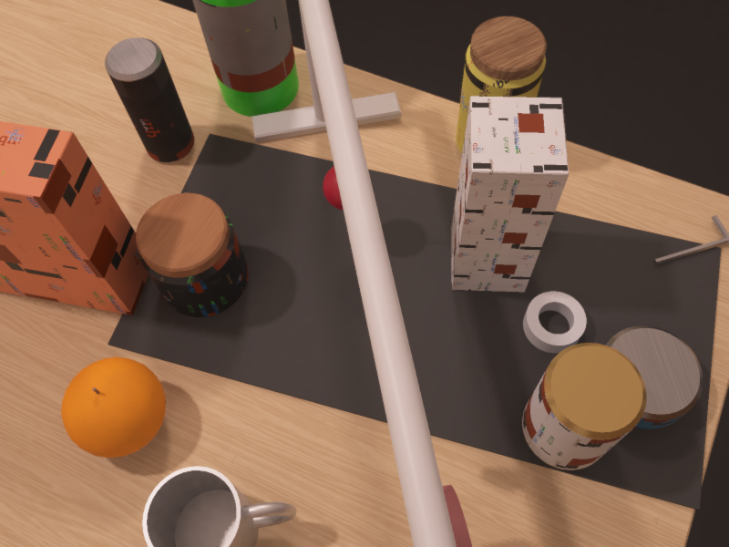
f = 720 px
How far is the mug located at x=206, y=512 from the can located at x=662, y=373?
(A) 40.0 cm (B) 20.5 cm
(A)
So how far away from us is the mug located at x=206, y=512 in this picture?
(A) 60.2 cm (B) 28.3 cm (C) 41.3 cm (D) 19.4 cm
(A)
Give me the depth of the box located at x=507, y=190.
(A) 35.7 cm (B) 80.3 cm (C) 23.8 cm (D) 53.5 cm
(D)
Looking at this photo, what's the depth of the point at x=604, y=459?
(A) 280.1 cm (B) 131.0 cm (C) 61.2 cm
(C)
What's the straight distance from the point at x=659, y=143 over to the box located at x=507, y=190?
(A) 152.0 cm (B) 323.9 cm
(A)
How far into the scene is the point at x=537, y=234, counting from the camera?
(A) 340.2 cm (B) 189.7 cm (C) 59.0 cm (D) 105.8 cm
(C)
